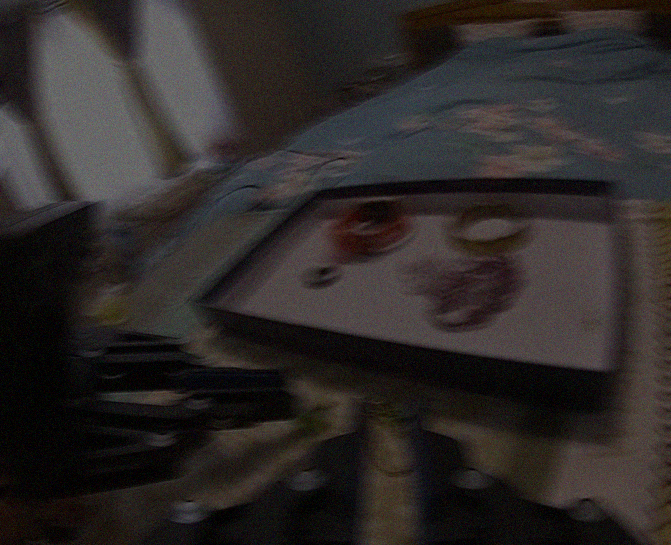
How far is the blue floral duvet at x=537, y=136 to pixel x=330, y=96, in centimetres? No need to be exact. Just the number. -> 262
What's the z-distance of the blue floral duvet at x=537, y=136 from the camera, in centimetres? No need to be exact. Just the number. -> 57
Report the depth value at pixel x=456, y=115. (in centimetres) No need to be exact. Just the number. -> 72
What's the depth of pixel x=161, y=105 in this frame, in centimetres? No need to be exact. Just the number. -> 230
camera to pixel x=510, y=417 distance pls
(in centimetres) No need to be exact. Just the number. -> 15
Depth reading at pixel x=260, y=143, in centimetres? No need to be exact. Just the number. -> 260
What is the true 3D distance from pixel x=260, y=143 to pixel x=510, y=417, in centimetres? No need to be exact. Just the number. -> 272
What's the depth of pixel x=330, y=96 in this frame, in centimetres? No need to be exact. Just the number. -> 286
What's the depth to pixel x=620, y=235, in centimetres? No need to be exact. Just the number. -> 18
